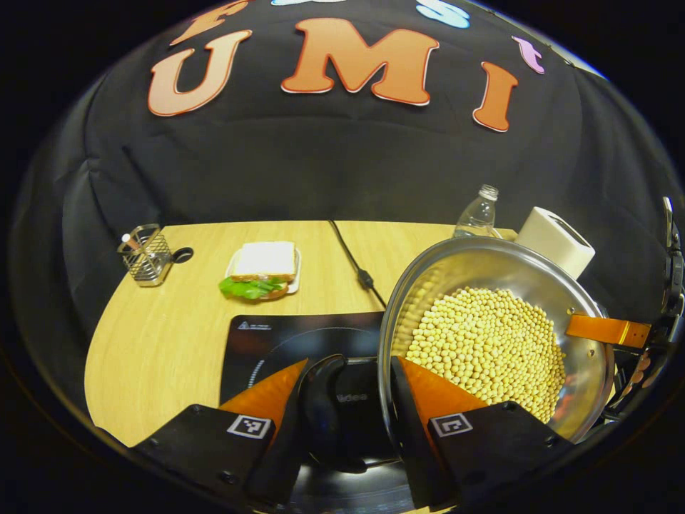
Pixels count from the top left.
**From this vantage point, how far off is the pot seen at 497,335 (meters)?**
About 0.154 meters.

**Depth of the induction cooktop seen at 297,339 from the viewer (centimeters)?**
About 25.2 centimeters.

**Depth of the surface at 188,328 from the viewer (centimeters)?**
About 28.7 centimeters.

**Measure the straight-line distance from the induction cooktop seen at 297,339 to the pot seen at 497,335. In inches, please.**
About 8.5 inches.

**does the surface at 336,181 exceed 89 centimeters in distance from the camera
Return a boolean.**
False

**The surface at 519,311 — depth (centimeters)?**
About 17.0 centimeters.

